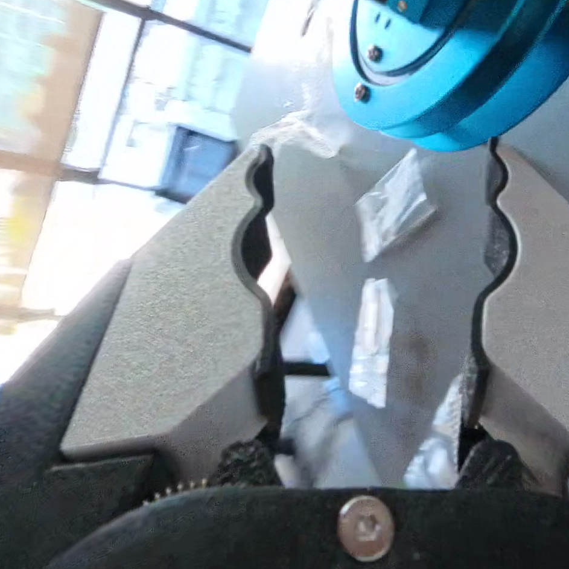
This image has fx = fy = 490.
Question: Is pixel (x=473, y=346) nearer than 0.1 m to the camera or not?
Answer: Yes.

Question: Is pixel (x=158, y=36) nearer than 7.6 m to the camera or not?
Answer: Yes.

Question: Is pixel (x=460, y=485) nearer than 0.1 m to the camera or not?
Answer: Yes.

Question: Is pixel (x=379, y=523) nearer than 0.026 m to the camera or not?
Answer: No.

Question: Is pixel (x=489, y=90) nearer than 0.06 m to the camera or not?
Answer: No.

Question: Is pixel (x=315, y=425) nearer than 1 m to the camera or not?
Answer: No.

